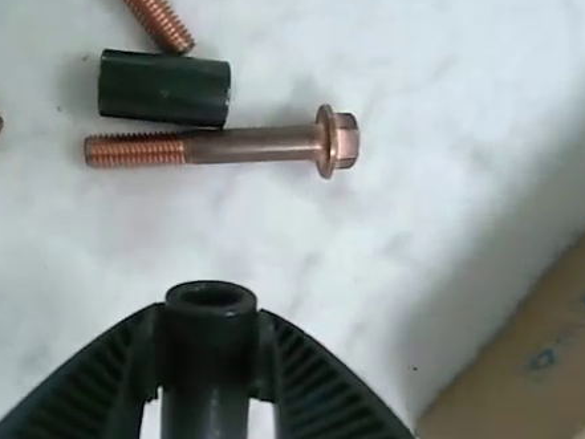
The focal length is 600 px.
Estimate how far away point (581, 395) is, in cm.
13.9
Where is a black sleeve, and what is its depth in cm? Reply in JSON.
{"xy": [208, 377], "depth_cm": 11.9}
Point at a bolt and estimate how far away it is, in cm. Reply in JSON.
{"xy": [232, 145], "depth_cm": 15.5}
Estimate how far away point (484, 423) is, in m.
0.158
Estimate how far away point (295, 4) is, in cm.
16.2
